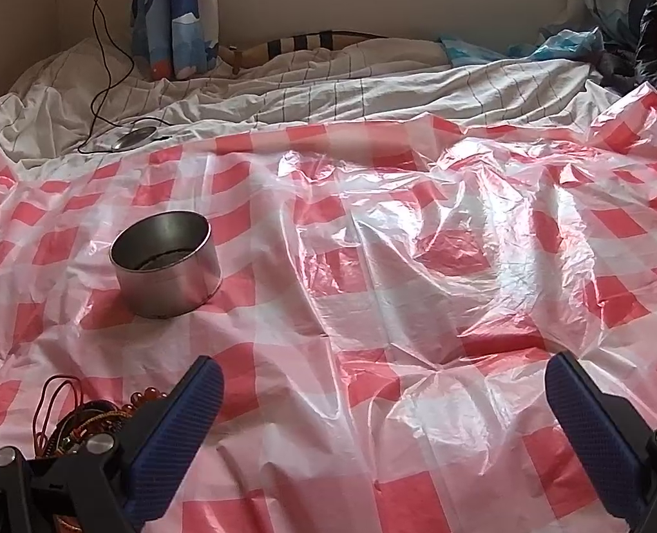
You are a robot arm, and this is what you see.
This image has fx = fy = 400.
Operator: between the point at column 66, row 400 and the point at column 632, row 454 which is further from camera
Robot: point at column 66, row 400
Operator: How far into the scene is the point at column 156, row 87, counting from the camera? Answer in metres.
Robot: 0.838
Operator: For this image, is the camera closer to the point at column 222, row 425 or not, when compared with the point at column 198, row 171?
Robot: Yep
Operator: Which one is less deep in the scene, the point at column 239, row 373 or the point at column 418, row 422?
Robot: point at column 418, row 422
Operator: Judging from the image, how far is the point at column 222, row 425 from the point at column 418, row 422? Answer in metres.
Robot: 0.118
